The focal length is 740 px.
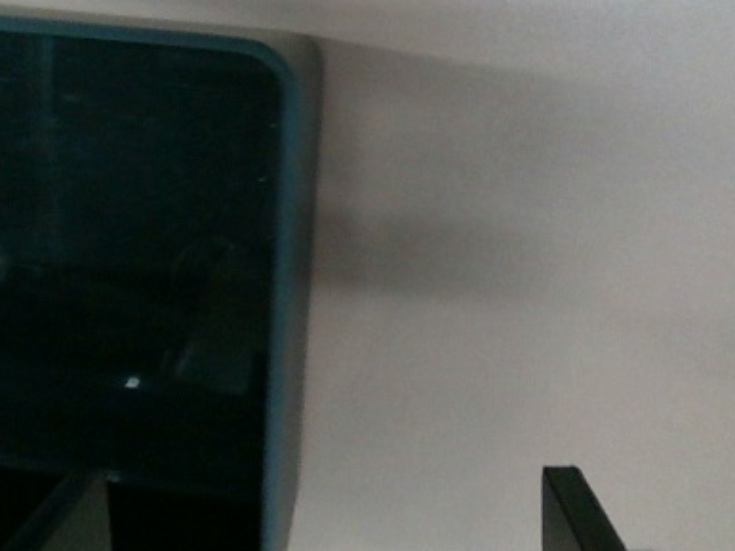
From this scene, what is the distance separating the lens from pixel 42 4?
28.9cm

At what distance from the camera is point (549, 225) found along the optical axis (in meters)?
0.306

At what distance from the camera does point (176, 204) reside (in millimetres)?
320

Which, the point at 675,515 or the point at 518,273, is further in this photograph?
the point at 675,515

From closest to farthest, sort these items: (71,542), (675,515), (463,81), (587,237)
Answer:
(71,542) < (463,81) < (587,237) < (675,515)

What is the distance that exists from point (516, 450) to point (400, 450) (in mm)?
54

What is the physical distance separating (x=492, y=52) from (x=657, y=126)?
0.236 feet

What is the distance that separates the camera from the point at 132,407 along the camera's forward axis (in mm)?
363

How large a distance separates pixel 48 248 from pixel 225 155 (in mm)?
97

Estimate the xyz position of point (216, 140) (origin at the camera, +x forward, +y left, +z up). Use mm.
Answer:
(306, 63, 57)

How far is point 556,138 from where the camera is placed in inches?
11.46

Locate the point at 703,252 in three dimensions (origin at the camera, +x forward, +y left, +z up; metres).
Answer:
(0.304, -0.139, 0.010)

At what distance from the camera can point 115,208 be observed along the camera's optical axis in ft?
1.060

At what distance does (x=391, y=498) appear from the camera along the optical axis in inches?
14.58

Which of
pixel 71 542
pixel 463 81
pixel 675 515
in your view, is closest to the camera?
pixel 71 542

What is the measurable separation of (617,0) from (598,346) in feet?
0.479

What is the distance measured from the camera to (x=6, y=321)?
35.2 cm

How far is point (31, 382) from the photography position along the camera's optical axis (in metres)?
0.364

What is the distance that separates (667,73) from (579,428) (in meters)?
0.163

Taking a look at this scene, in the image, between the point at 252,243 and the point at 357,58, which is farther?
the point at 252,243

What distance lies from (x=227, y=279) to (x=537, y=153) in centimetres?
14.6

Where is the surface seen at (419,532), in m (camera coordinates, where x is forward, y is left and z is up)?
(0.377, -0.026, -0.127)

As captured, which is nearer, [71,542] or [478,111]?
[71,542]
